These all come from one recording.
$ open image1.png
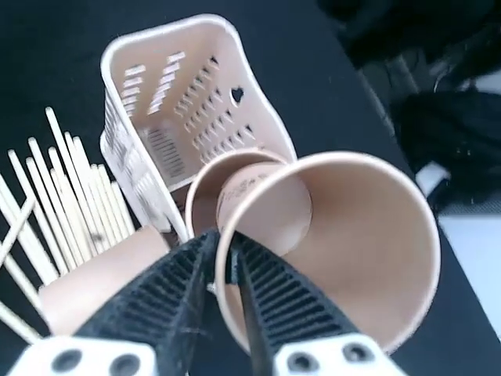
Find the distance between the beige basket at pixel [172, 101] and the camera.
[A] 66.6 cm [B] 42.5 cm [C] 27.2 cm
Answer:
C
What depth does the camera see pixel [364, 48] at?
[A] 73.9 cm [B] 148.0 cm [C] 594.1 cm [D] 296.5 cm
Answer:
A
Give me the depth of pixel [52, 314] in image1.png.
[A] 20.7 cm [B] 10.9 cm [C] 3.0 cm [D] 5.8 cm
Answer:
A
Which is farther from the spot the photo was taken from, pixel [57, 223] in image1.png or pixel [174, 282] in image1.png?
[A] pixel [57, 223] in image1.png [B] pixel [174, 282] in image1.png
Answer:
A
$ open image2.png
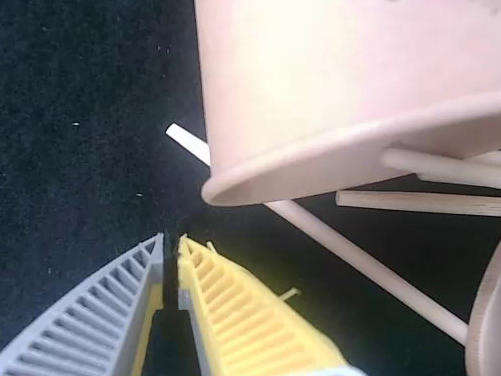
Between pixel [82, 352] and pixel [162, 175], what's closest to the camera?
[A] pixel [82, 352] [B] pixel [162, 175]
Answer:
A
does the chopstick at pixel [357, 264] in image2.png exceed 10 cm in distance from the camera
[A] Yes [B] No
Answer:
A
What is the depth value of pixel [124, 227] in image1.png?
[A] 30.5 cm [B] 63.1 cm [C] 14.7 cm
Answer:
A
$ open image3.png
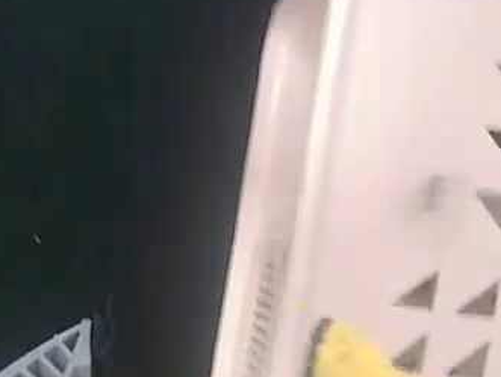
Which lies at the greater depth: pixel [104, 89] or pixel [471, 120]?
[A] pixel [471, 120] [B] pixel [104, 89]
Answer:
B
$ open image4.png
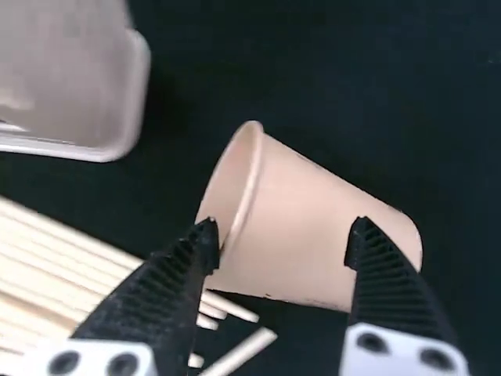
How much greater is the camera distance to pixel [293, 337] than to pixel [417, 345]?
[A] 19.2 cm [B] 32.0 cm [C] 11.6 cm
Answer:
C
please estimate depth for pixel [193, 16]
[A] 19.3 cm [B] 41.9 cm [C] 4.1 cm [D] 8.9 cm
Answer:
A
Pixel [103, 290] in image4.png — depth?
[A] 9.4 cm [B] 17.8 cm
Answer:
B
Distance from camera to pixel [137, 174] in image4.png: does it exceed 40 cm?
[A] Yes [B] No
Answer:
B
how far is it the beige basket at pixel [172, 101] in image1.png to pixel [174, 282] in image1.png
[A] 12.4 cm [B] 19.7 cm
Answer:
B
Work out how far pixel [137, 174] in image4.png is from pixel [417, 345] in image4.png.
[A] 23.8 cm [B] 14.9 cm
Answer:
B
